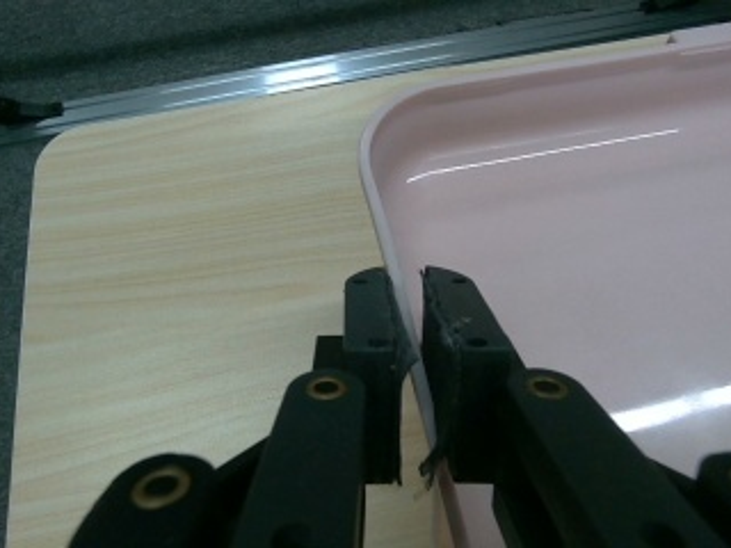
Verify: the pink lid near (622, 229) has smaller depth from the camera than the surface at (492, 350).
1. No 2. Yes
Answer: 1.
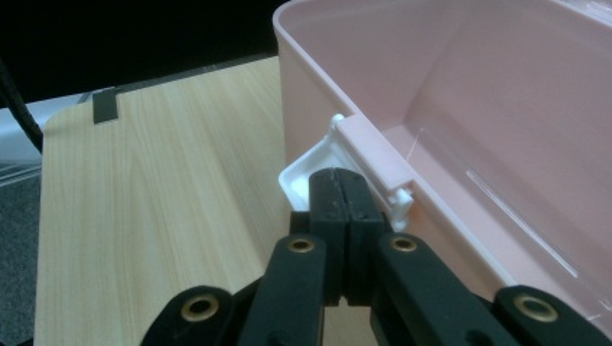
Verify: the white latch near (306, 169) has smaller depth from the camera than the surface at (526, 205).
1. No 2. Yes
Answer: 2.
